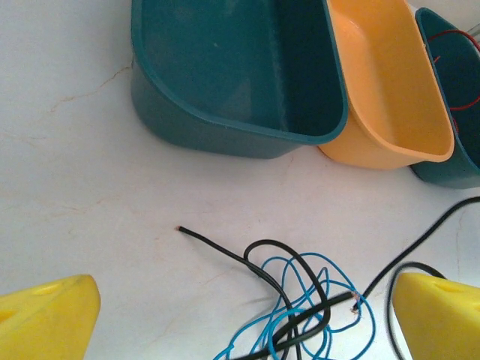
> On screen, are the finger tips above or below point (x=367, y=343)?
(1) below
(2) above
(2)
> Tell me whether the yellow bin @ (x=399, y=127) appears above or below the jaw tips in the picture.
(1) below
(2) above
(2)
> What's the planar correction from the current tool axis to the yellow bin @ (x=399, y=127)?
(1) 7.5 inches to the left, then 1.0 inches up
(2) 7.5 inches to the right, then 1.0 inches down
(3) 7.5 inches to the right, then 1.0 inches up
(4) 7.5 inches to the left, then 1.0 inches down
(2)
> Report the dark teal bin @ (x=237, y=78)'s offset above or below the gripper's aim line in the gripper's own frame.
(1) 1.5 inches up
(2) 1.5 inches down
(1)
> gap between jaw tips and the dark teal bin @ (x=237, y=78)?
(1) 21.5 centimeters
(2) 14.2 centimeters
(1)
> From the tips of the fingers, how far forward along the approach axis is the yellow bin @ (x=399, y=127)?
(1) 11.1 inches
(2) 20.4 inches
(1)
